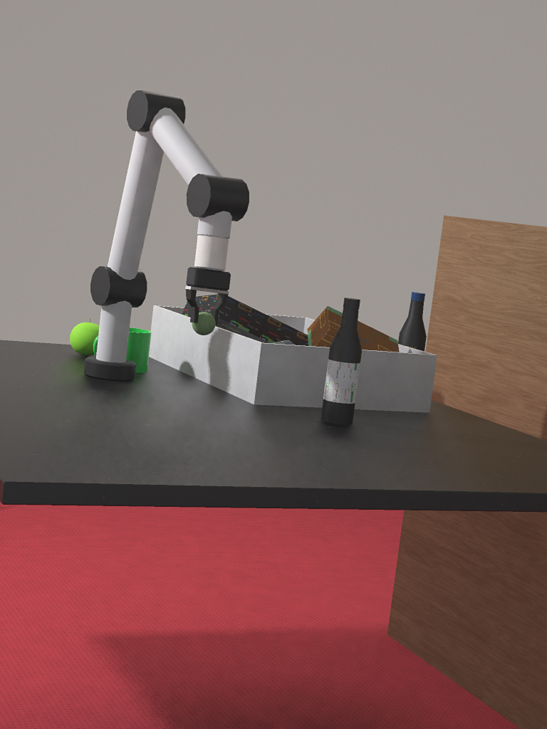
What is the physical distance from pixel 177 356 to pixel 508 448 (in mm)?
839

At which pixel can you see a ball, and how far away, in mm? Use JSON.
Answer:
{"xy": [204, 324], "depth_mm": 2391}

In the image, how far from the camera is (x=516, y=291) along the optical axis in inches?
125.32

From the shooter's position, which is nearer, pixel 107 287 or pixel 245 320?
pixel 107 287

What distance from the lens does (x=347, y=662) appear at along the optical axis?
3375 millimetres

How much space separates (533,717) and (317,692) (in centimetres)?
50.4

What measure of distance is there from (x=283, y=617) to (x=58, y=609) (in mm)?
622

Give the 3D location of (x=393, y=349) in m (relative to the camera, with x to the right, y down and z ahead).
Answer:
(0.250, -0.032, 2.757)

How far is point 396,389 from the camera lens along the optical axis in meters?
2.684

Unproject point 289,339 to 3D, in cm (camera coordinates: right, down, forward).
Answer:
(3.5, -5.4, 293.2)

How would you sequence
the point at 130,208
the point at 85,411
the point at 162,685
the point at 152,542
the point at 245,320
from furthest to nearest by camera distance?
the point at 152,542 > the point at 162,685 > the point at 245,320 > the point at 130,208 > the point at 85,411

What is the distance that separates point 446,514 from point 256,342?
1.064 metres

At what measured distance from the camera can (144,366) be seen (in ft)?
9.210

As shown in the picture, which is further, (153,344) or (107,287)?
(153,344)

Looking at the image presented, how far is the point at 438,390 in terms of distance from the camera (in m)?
3.476

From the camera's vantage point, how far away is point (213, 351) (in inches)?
108.01

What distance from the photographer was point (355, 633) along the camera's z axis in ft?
11.849

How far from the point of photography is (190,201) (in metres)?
2.397
